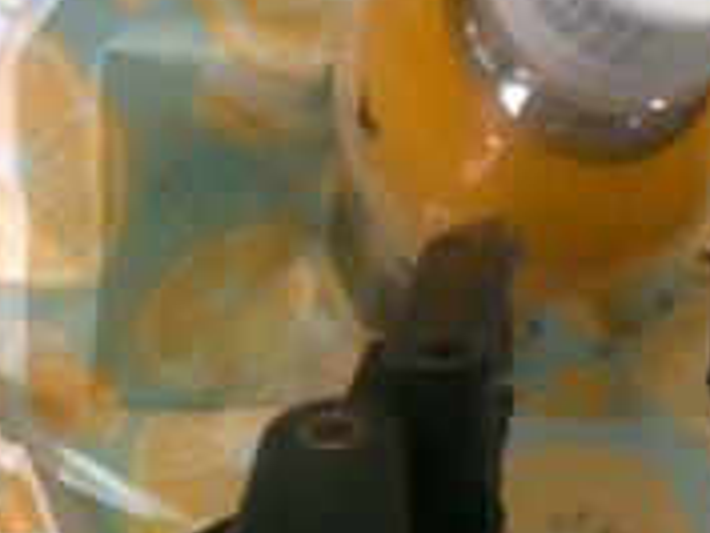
- estimated depth of the bottle at pixel column 543, row 138: 105 mm
- camera-to-surface at column 290, row 358 distance: 226 mm
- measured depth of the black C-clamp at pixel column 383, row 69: no black C-clamp visible
- the surface at column 363, row 142 camera distance: 123 mm
